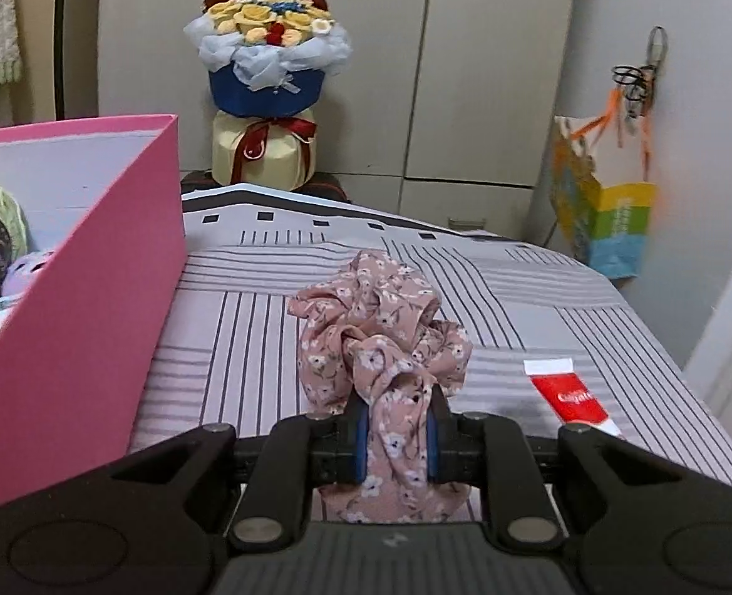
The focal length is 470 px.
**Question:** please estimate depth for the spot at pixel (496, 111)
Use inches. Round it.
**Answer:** Around 39 in.

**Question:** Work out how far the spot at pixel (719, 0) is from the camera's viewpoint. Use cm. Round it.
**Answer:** Around 45 cm.

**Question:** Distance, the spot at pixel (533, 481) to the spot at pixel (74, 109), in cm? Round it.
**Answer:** Around 131 cm.

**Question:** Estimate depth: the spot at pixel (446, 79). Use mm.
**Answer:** Around 944 mm.

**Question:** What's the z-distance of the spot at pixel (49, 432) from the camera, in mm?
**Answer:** Around 121 mm.

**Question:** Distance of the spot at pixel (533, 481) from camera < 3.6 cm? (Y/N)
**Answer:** N.

